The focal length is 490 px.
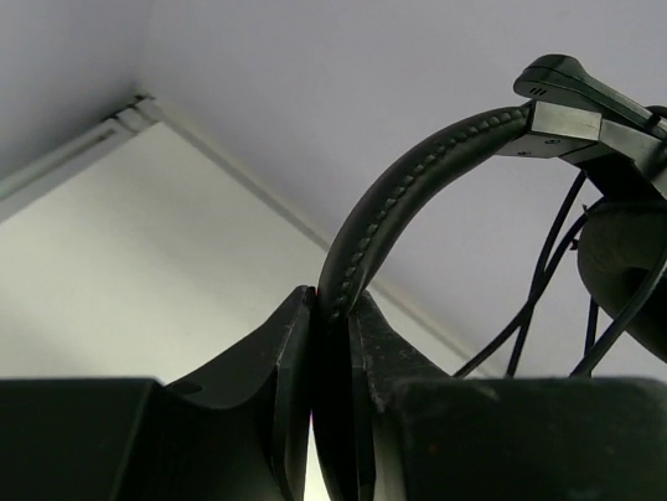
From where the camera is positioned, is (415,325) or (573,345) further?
(415,325)

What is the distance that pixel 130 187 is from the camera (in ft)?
1.751

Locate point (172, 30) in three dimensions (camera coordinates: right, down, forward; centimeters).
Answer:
(-17.8, -24.5, 53.9)

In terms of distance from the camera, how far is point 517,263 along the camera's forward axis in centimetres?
51.5

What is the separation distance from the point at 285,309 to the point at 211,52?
1.599ft

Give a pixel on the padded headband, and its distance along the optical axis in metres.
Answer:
(409, 181), 0.130 metres

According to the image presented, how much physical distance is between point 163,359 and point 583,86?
41.7 cm

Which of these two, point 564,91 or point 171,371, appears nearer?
point 564,91

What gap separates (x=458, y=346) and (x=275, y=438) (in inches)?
22.80

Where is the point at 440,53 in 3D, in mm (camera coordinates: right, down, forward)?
(93, -171, 415)

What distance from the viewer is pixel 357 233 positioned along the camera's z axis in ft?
0.417

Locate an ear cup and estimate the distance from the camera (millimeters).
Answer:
(620,244), 156 millimeters

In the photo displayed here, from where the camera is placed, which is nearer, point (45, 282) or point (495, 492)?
point (495, 492)

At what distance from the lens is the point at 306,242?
1.971ft

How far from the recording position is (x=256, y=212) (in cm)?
59.0

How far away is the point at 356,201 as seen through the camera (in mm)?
568

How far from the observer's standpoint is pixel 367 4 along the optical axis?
420 millimetres

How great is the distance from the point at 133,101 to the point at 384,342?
0.618 metres

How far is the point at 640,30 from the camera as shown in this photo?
33.6 centimetres
